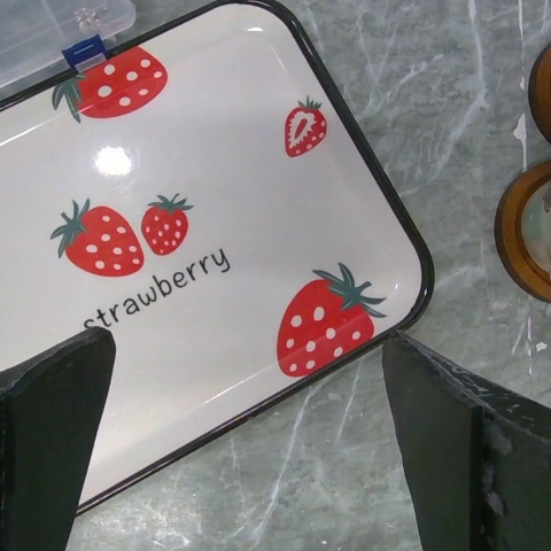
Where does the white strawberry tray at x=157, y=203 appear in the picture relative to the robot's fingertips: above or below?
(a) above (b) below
a

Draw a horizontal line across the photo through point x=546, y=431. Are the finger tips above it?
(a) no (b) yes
b

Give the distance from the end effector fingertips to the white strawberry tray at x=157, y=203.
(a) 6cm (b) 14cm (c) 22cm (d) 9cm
c

